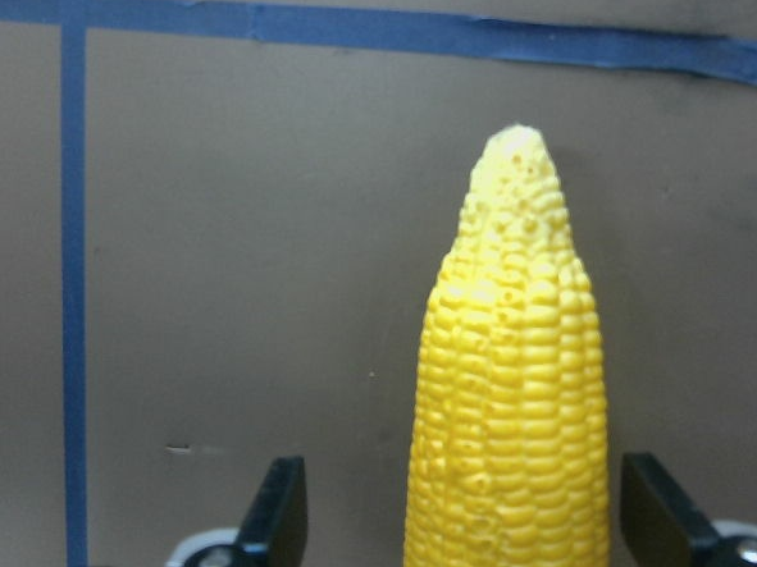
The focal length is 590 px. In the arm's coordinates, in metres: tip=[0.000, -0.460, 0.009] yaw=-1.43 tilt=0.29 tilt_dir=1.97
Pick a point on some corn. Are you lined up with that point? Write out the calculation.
Corn: pixel (507, 485)
Going straight down, the gripper lands at: (459, 475)
Gap right in the image ≈ 0.017 m
Gap up in the image ≈ 0.018 m
Image right, in the arm's axes = (cos(yaw), sin(yaw)) = (cos(-1.43), sin(-1.43)) = (0.140, -0.990)
Image up, in the arm's axes = (-sin(yaw), cos(yaw)) = (0.990, 0.140)
Move = gap right × image right + gap up × image up = 0.017 × (0.140, -0.990) + 0.018 × (0.990, 0.140) = (0.020, -0.014) m
New position = tip + move = (0.000, -0.460) + (0.020, -0.014) = (0.020, -0.474) m
Distance to move = √(0.020² + (-0.014)²) = 0.024 m
Lined up (within 0.02 m)? 0.024 ≥ 0.02, so no
